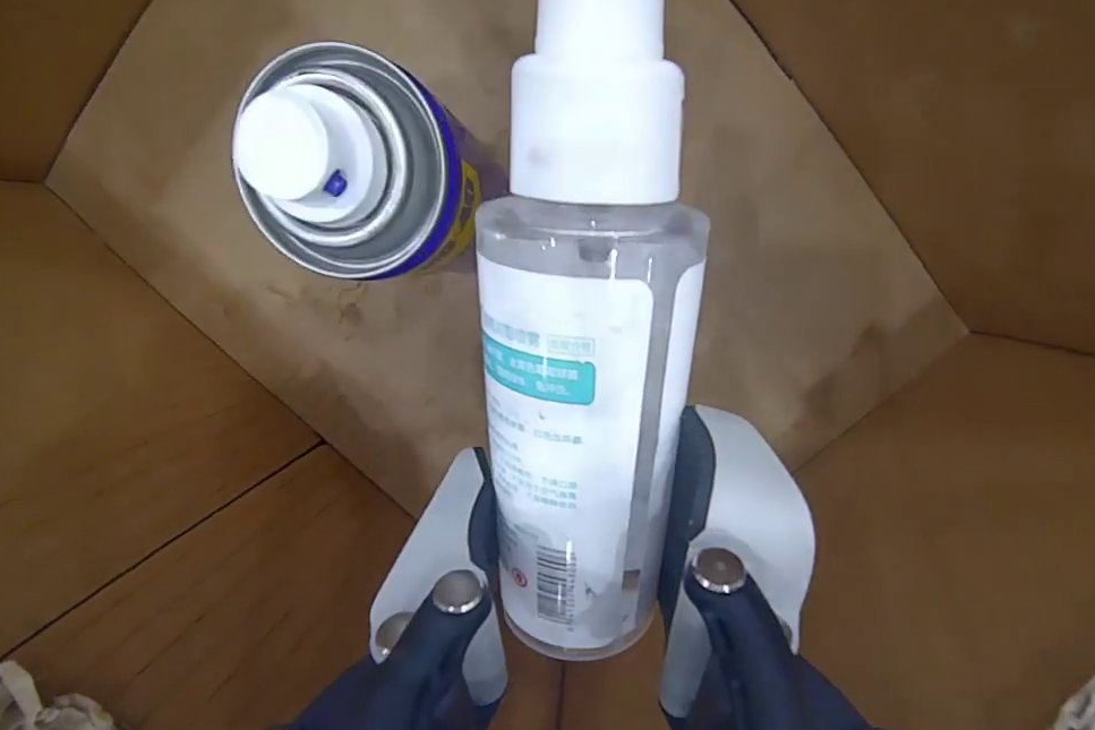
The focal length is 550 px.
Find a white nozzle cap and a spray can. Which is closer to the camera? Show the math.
White nozzle cap: at (598, 93), depth: about 6.9 cm
Spray can: at (356, 172), depth: about 9.5 cm
Compare the depths: 6.9 < 9.5
Closer: white nozzle cap
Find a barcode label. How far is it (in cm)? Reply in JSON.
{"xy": [553, 563], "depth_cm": 10.5}
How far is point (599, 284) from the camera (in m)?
0.08
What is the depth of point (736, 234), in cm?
19.4
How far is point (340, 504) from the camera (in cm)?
20.6
